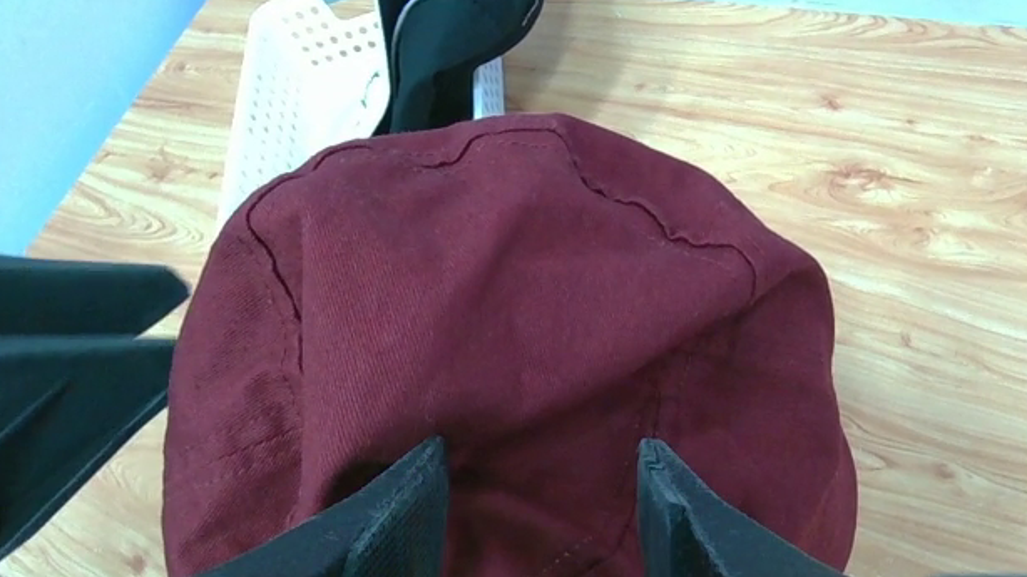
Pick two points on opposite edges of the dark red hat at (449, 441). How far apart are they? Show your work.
Physical span ≈ 16.6 cm
Edges: (166, 441), (845, 441)
Apparent span = 845 - 166 = 679 px
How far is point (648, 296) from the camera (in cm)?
15.2
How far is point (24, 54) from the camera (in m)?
0.693
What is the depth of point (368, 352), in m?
0.134
